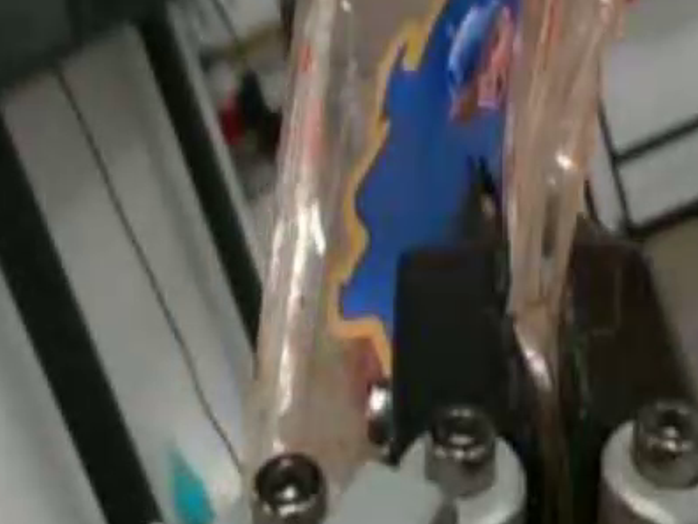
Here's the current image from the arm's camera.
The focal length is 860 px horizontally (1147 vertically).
Roughly how far is the spot at <177, 367> from the spot at <97, 223> in the actual scene (metres)?

approximately 0.21 m

Roughly how far is the spot at <154, 113> from the spot at <182, 110> in the actual scene (metres)?

approximately 0.04 m

Roughly how far is the spot at <104, 108> from the spot at <101, 260> in the actual scene (metres)?

approximately 0.19 m

What distance is the spot at <104, 108> from the camera at (metres)?

approximately 1.27 m

Tell me how far into the scene the spot at <154, 113> sits, measured from the camera. (in metres)

approximately 1.42 m

